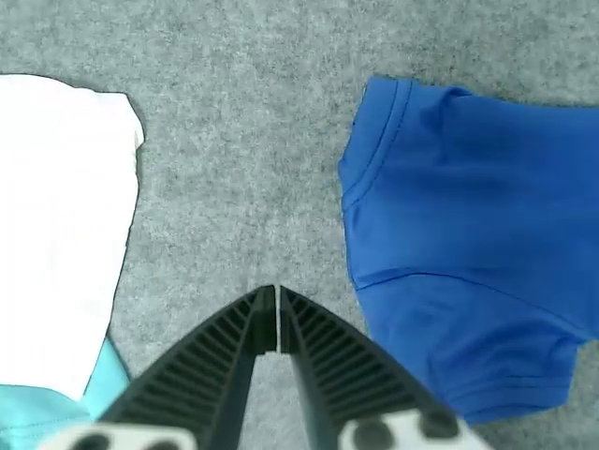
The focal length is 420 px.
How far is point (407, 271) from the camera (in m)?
0.25
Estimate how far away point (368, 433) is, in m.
0.07
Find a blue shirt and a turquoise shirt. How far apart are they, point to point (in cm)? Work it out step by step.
Blue shirt: at (468, 234), depth: about 24.5 cm
Turquoise shirt: at (28, 417), depth: about 26.5 cm
Offset in the image plane: about 29.2 cm
Depth offset = 26.5 - 24.5 = 2.0 cm
Total distance = sqrt(offset in the image plane^2 + depth offset^2) = sqrt(29.2^2 + 2.0^2) = 29.3 cm
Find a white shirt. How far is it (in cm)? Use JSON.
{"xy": [56, 216], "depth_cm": 26.2}
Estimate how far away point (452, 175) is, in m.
0.24
